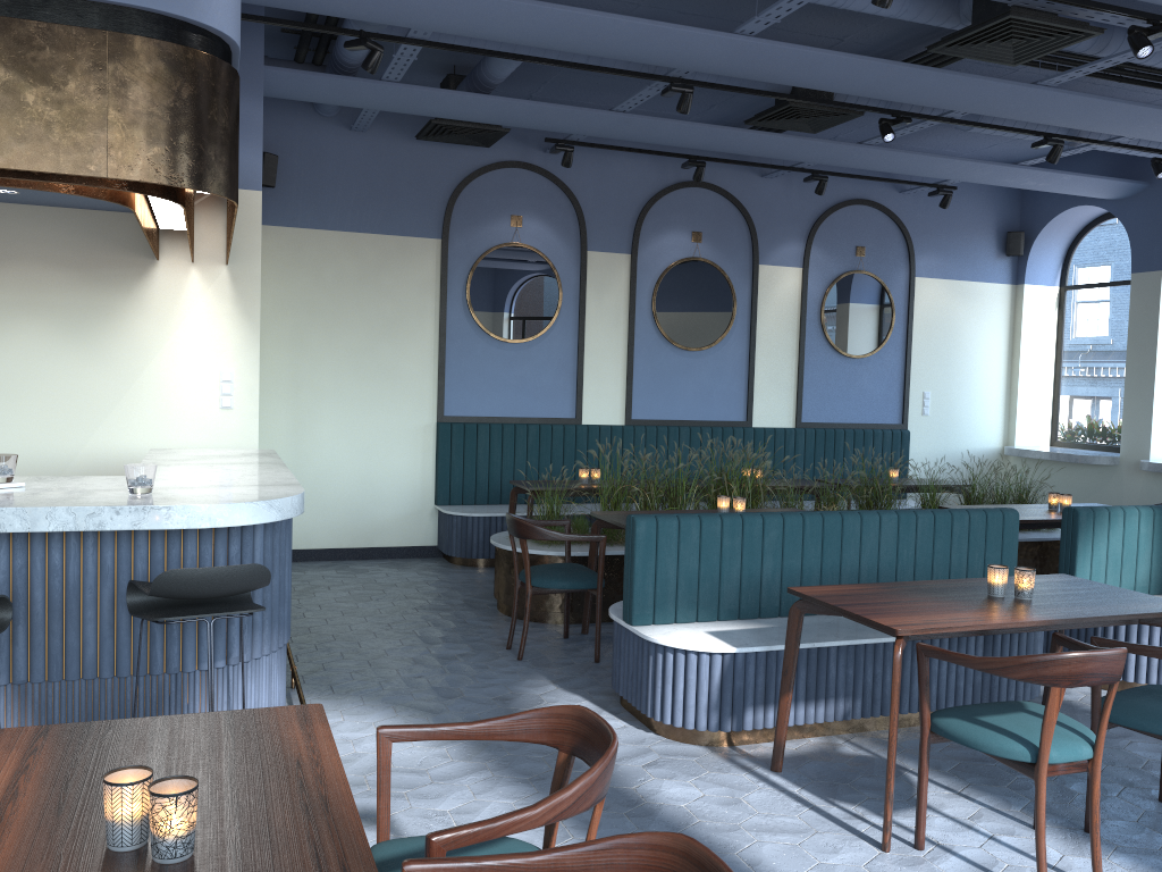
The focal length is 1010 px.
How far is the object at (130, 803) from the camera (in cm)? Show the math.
Edges: (128, 766), (123, 852)
Actual size ≈ 14.4 cm
Size in pixels = sqrt((128 - 123)^2 + (852 - 766)^2) = 86 px
Depth = focal length * actual size / size in pixels = 1010 * 14.4 / 86 = 169.1 cm
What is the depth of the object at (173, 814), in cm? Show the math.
Edges: (173, 776), (173, 863)
Actual size ≈ 14.4 cm
Size in pixels = 863 - 776 = 87 px
Depth = focal length * actual size / size in pixels = 1010 * 14.4 / 87 = 167.2 cm
